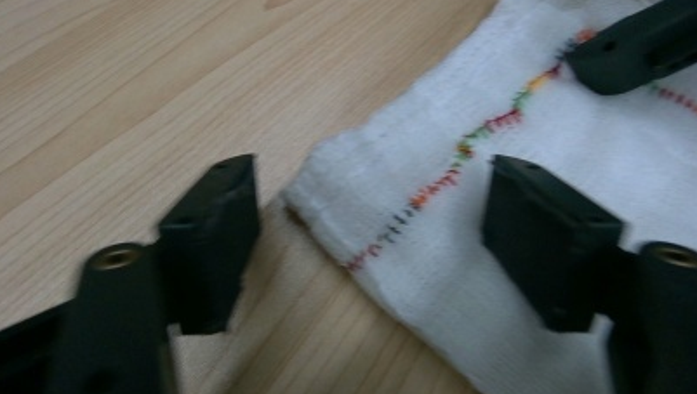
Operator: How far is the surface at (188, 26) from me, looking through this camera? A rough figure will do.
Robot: about 134 millimetres
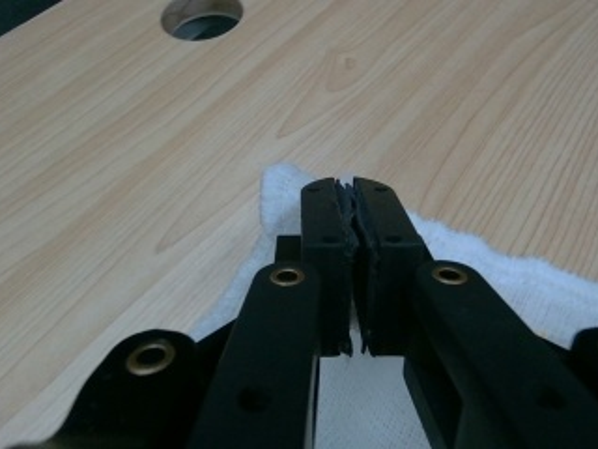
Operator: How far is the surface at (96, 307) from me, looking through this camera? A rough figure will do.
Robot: about 159 millimetres
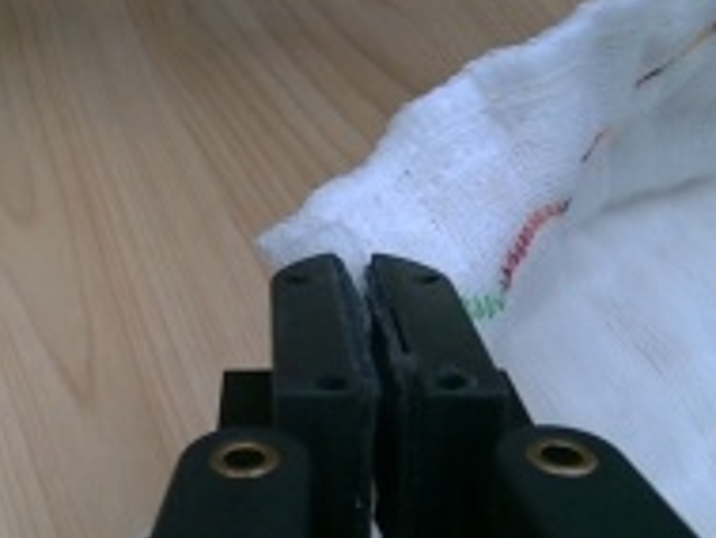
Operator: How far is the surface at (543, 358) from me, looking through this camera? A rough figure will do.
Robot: about 200 millimetres
